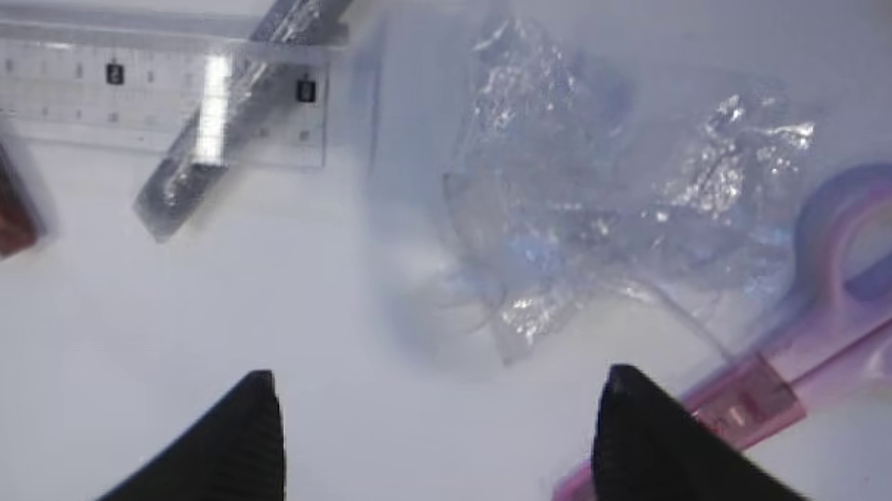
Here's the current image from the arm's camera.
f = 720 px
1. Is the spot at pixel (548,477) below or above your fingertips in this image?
below
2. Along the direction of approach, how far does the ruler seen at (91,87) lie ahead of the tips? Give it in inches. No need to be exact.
3 in
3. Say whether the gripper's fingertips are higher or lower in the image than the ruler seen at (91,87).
lower
